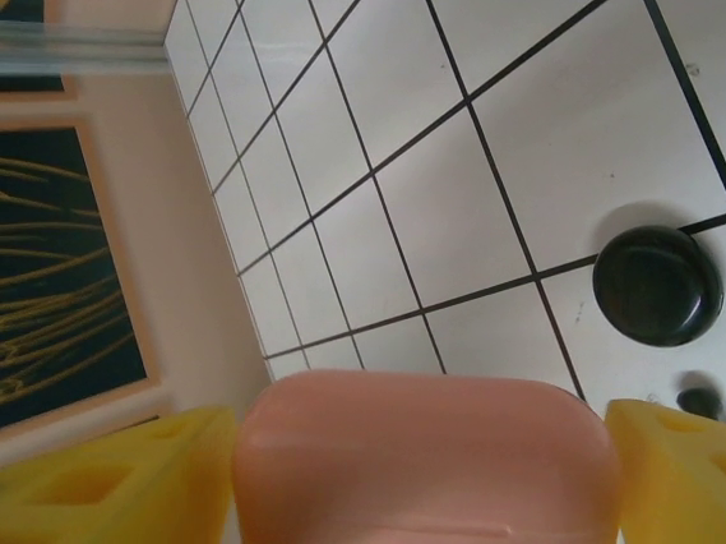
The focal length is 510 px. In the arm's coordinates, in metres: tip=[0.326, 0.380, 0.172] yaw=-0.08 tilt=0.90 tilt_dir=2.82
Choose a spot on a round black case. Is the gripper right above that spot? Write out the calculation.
Round black case: pixel (657, 285)
Where the gripper would land: (419, 429)
Error right in the picture ≈ -0.020 m (measured parallel to the ground, though from here the point appears right of the landing spot)
Error up in the picture ≈ -0.012 m (measured parallel to the ground, though from here the point appears above the landing spot)
Picture right, in the arm's axes = (cos(yaw), sin(yaw)) = (cos(-0.08), sin(-0.08)) = (0.997, -0.080)
Picture up, in the arm's axes = (-sin(yaw), cos(yaw)) = (0.080, 0.997)
Move = error right × picture right + error up × picture up = -0.020 × (0.997, -0.080) + (-0.012) × (0.080, 0.997) = (-0.021, -0.010) m
New position = tip + move = (0.326, 0.380) + (-0.021, -0.010) = (0.305, 0.370) m
Distance to move = √((-0.021)² + (-0.010)²) = 0.023 m
Lined up (within 0.02 m)? 0.023 ≥ 0.02, so no
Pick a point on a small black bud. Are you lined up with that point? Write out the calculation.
Small black bud: pixel (698, 400)
Where the gripper would land: (419, 429)
Error right in the picture ≈ -0.004 m
Error up in the picture ≈ -0.062 m (measured parallel to the ground, though from here the point appears above the landing spot)
Picture right, in the arm's axes = (cos(yaw), sin(yaw)) = (cos(-0.08), sin(-0.08)) = (0.997, -0.080)
Picture up, in the arm's axes = (-sin(yaw), cos(yaw)) = (0.080, 0.997)
Move = error right × picture right + error up × picture up = -0.004 × (0.997, -0.080) + (-0.062) × (0.080, 0.997) = (-0.009, -0.061) m
New position = tip + move = (0.326, 0.380) + (-0.009, -0.061) = (0.317, 0.319) m
Distance to move = √((-0.009)² + (-0.061)²) = 0.062 m
Lined up (within 0.02 m)? 0.062 ≥ 0.02, so no
